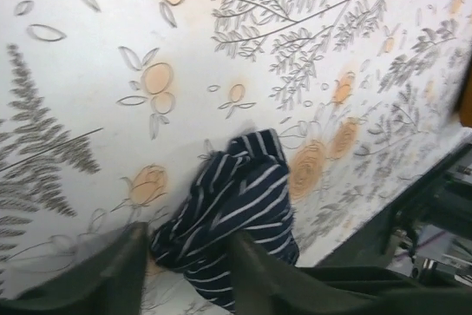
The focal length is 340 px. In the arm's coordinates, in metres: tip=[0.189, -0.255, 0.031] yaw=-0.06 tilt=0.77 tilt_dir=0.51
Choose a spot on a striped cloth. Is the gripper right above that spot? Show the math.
Striped cloth: at (238, 193)
Spot straight below the gripper: (187, 232)
Error right in the picture ≈ 0.020 m
Error up in the picture ≈ 0.016 m
Picture right, in the arm's axes = (cos(yaw), sin(yaw)) = (cos(-0.06), sin(-0.06)) = (0.998, -0.060)
Picture up, in the arm's axes = (-sin(yaw), cos(yaw)) = (0.060, 0.998)
Move = error right × picture right + error up × picture up = 0.020 × (0.998, -0.060) + 0.016 × (0.060, 0.998) = (0.021, 0.015) m
Goal = tip + move = (0.189, -0.255) + (0.021, 0.015) = (0.210, -0.240) m
Length of the move = √(0.021² + 0.015²) = 0.026 m
Lined up (within 0.02 m)? 0.026 ≥ 0.02, so no
